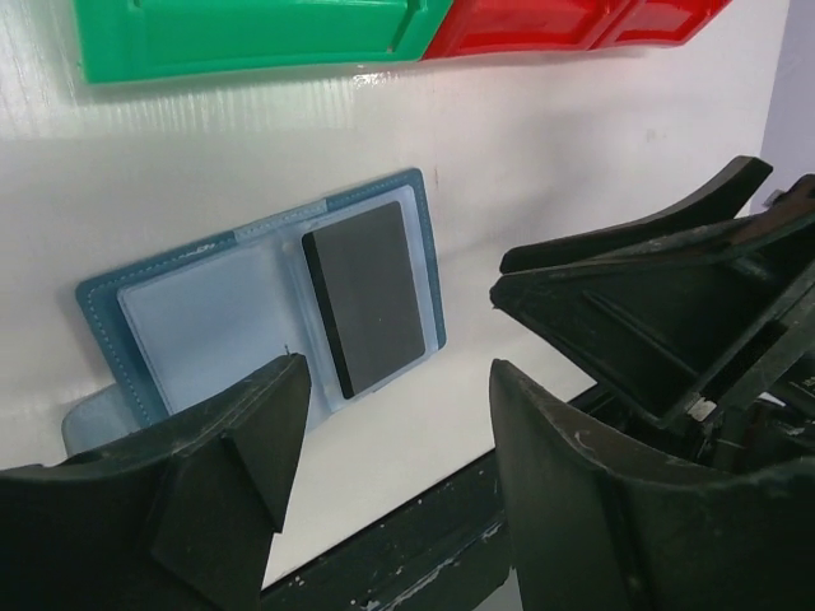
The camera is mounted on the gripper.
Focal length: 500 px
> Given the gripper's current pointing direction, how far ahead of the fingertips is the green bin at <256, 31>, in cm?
7.6 cm
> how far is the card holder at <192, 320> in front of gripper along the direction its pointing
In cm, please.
3.3 cm
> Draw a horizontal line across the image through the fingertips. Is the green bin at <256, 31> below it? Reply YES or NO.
NO
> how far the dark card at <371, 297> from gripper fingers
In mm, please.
93 mm
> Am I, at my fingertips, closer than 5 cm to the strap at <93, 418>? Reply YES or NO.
NO
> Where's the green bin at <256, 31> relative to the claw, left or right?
Left
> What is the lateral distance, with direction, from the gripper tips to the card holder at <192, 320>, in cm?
Left 7.9 cm
